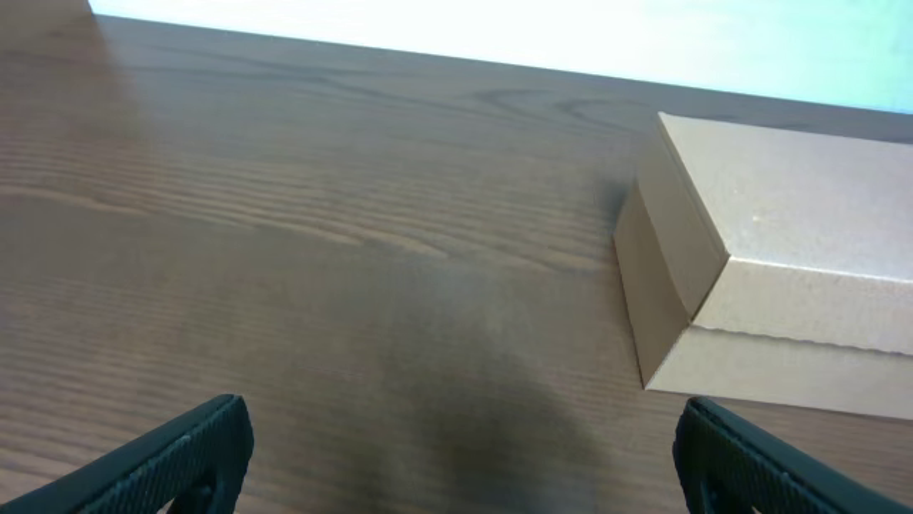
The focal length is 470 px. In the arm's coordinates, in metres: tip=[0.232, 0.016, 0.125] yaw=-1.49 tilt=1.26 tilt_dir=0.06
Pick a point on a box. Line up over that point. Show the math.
Box: at (771, 300)
Spot straight below the gripper: below the image
Offset right in the image ~ 0.138 m
Offset up in the image ~ 0.085 m
Image right, in the arm's axes = (cos(yaw), sin(yaw)) = (cos(-1.49), sin(-1.49)) = (0.081, -0.997)
Image up, in the arm's axes = (-sin(yaw), cos(yaw)) = (0.997, 0.081)
Move = offset right * image right + offset up * image up = 0.138 * (0.081, -0.997) + 0.085 * (0.997, 0.081) = (0.096, -0.131) m
Target = tip + move = (0.232, 0.016) + (0.096, -0.131) = (0.328, -0.115) m
Distance to move = sqrt(0.096**2 + (-0.131)**2) = 0.162 m
Lined up before the move (within 0.02 m)? 0.162 >= 0.02, so no
